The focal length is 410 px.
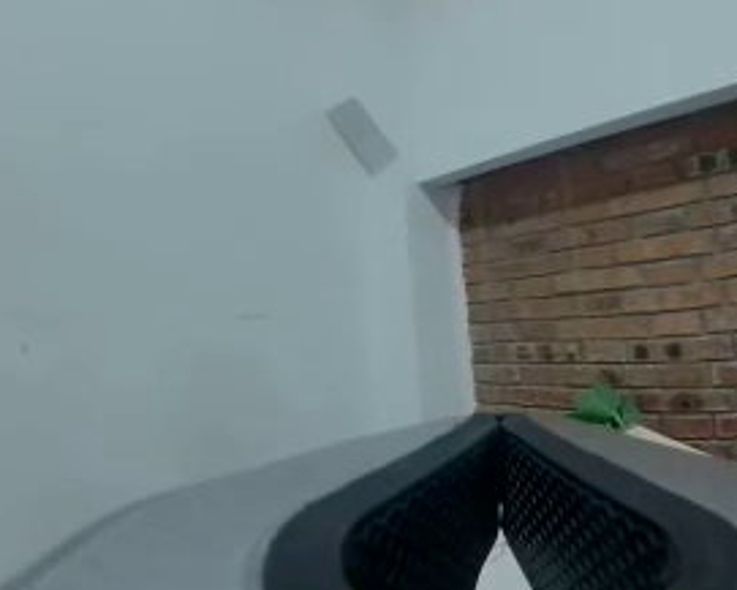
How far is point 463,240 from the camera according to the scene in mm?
1221

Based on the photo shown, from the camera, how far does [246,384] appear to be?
3.229 ft

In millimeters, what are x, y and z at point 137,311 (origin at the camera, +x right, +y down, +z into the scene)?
(-476, 44, 852)

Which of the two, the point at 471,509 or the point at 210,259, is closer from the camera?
the point at 471,509

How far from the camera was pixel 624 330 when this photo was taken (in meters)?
0.841

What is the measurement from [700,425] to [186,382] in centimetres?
111.1

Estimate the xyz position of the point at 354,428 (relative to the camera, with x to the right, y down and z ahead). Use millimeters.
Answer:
(-45, 363, 1150)

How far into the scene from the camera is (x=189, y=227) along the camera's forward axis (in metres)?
0.922

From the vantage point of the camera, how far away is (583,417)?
2.496ft

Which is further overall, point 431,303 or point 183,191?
point 431,303

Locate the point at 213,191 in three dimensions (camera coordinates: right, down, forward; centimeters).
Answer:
(-36.9, -22.9, 95.9)

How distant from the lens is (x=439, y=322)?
1.168 metres

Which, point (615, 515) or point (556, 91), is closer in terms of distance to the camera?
point (615, 515)

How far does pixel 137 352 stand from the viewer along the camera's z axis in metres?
0.847

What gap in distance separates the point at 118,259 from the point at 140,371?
0.224 metres

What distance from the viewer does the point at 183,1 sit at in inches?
34.98

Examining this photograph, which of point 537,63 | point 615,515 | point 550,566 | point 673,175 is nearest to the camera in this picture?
point 615,515

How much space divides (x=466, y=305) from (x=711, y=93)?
878 mm

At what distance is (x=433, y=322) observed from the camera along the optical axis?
3.798 ft

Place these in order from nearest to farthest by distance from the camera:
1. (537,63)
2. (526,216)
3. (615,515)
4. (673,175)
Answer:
(615,515), (673,175), (537,63), (526,216)

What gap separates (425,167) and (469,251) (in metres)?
0.288

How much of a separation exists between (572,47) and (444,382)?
95.1 centimetres

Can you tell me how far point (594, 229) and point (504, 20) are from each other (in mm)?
618
